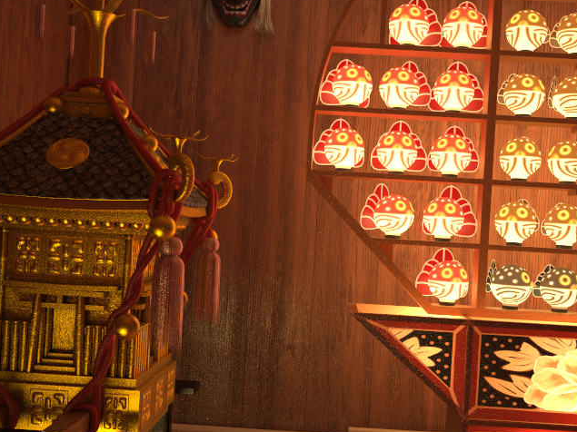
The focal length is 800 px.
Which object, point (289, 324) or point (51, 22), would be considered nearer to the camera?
point (51, 22)

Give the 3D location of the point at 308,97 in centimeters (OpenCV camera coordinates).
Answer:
(8, -50, 337)

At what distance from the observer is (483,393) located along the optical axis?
256cm

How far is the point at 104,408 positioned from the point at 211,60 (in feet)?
6.60

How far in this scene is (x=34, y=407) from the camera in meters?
1.69

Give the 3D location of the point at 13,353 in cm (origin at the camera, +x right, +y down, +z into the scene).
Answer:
(-58, 29, 172)

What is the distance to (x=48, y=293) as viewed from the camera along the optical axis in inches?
67.5

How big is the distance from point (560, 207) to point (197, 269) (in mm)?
1321

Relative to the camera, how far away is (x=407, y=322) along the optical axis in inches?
102

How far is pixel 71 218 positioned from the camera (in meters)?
1.69

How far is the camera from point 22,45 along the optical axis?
2.23m

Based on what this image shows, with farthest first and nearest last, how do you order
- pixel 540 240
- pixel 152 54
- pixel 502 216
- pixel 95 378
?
pixel 540 240, pixel 502 216, pixel 152 54, pixel 95 378

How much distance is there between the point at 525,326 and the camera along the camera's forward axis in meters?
2.56

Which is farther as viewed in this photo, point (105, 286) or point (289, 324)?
point (289, 324)

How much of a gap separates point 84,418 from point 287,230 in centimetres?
184

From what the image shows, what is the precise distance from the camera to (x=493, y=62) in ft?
8.86

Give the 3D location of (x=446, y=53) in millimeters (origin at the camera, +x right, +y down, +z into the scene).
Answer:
(539, -555, 2724)

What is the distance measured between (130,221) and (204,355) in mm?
1794

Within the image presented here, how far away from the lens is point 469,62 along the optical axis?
3.33 m

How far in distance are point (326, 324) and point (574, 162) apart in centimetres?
123

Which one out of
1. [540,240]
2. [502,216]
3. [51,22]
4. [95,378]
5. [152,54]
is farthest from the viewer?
[540,240]

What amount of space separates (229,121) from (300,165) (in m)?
0.35
